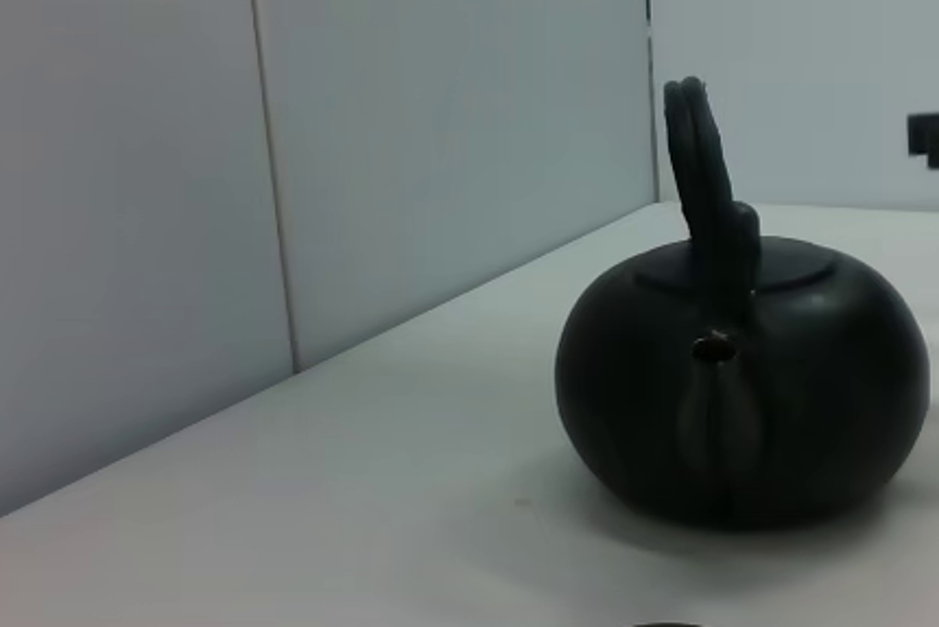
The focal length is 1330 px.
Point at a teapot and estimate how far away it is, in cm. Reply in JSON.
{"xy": [741, 372], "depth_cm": 43.3}
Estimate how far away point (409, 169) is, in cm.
74.6
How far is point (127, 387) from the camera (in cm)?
59.9
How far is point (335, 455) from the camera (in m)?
0.572
